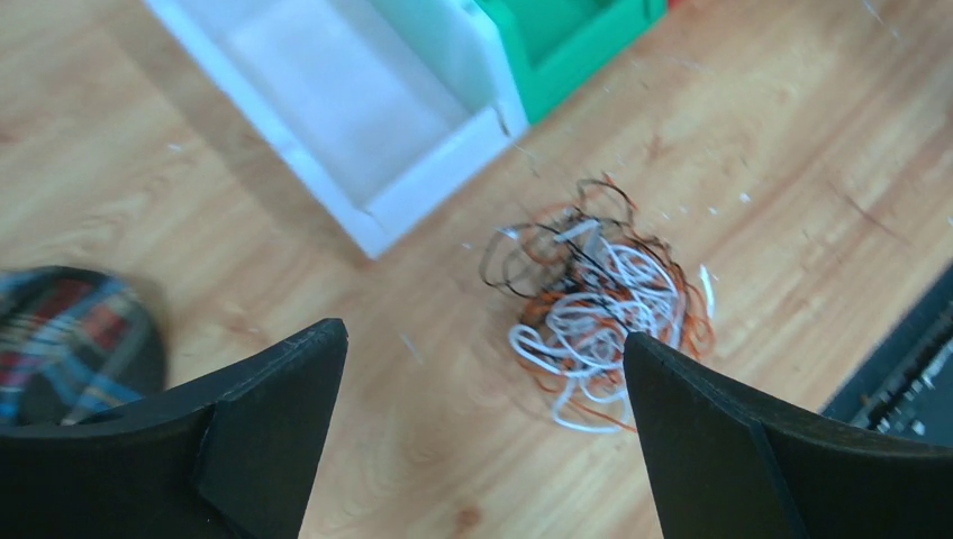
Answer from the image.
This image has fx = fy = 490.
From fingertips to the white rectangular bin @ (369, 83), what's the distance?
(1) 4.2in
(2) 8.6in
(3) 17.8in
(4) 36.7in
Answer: (2)
